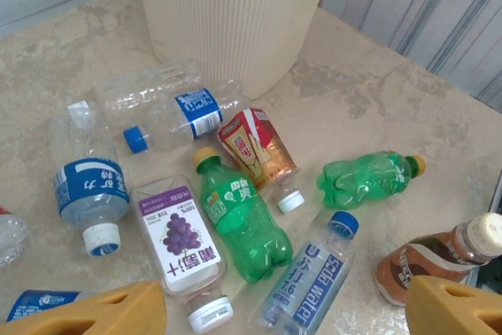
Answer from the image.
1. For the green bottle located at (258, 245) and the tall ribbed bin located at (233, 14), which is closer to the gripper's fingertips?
green bottle
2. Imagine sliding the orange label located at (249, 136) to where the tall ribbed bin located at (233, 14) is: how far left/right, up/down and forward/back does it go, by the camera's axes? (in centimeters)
left 1.5; up 13.0; back 2.5
